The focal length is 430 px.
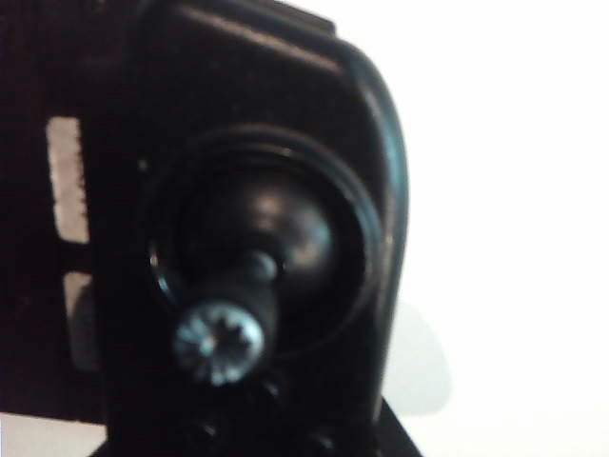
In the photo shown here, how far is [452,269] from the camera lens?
0.338 ft

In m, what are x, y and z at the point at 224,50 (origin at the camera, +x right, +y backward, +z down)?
(-0.010, -0.053, -0.022)

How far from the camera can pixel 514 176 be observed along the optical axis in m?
0.094

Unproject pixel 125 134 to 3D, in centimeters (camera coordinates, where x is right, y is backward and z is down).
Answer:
(-2.4, -5.6, -1.2)

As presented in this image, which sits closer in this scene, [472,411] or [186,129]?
[186,129]

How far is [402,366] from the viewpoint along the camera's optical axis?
0.113 metres

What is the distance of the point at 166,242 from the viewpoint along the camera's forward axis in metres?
0.061

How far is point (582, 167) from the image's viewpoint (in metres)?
0.093

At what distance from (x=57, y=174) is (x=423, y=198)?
2.80 inches

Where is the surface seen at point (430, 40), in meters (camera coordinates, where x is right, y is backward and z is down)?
(0.024, -0.086, -0.037)

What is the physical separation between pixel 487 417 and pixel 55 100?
0.123 m

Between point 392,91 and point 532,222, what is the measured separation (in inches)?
1.70

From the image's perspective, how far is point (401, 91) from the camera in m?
0.089

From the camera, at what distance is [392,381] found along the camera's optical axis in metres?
0.115

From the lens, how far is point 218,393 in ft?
0.217

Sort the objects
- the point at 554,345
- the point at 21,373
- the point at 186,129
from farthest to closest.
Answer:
the point at 554,345 → the point at 21,373 → the point at 186,129

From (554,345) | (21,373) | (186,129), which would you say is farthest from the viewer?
(554,345)

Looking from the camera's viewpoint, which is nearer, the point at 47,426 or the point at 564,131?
the point at 564,131

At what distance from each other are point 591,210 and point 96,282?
9.9cm

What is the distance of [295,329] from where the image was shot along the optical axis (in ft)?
0.204

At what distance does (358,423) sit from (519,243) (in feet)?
0.190

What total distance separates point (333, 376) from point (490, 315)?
0.059 meters
